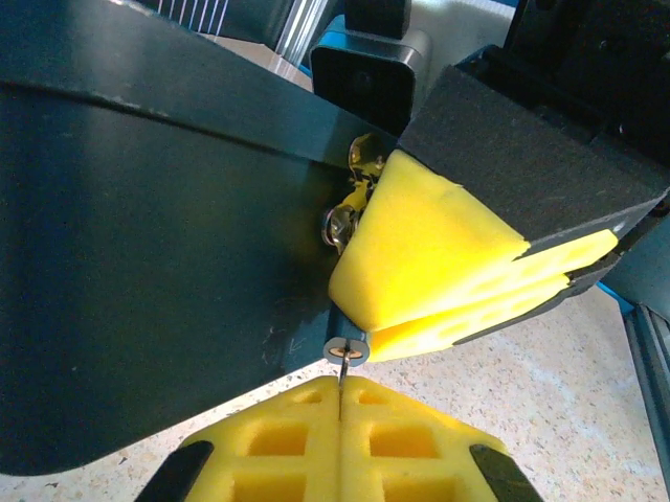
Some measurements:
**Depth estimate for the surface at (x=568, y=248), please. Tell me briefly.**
Depth: 86 millimetres.

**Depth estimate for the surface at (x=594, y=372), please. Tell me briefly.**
Depth: 377 millimetres.

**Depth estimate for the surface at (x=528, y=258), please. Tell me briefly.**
Depth: 82 millimetres.

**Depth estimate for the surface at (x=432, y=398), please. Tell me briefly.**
Depth: 251 millimetres.

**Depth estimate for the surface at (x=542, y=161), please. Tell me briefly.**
Depth: 88 millimetres.

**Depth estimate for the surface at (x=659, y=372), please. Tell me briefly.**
Depth: 455 millimetres.

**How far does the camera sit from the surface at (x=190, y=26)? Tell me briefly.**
587 millimetres.

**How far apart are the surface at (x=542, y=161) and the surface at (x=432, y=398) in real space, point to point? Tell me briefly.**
~199 millimetres

